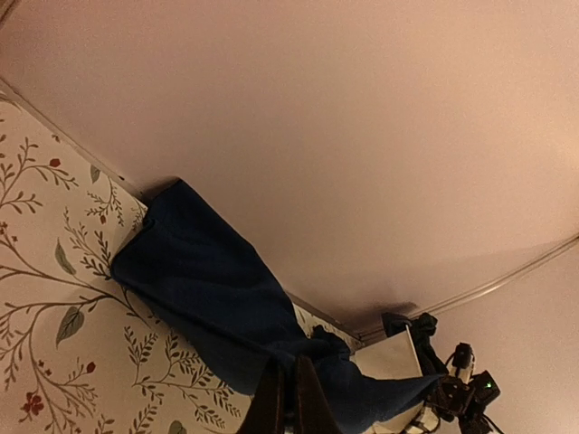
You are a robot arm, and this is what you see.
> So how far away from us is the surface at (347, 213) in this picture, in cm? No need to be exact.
41 cm
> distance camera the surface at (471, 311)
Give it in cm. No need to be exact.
92 cm
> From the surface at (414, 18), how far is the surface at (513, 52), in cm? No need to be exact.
14 cm
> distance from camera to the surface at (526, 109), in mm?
304 mm
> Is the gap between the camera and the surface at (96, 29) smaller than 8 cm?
no
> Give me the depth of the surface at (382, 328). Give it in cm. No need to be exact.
95 cm
